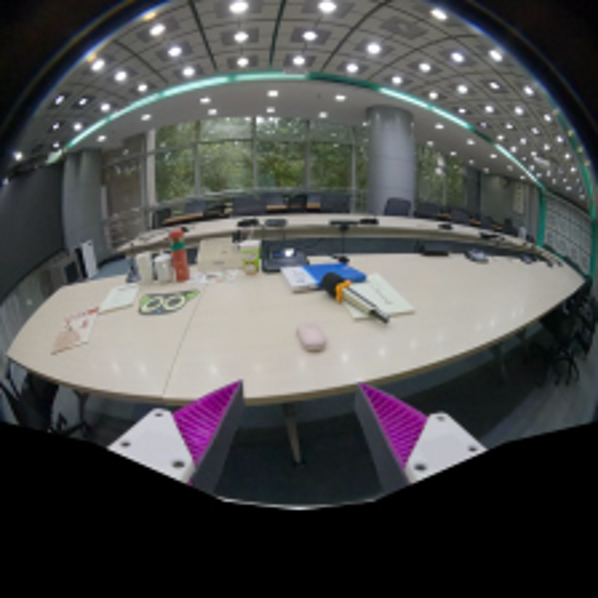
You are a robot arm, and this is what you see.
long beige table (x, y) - (x=241, y=353)
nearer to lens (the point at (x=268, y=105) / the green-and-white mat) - the green-and-white mat
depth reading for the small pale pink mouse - 53 centimeters
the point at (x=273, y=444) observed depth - 106 centimeters
